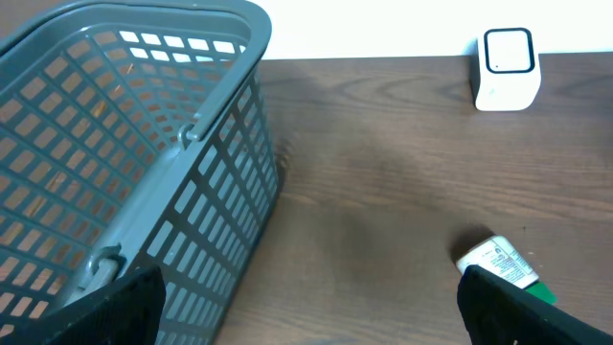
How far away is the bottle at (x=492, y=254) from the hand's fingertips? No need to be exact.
Approximately 33 centimeters.
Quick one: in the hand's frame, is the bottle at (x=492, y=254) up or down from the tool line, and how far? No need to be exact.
16 centimeters down.
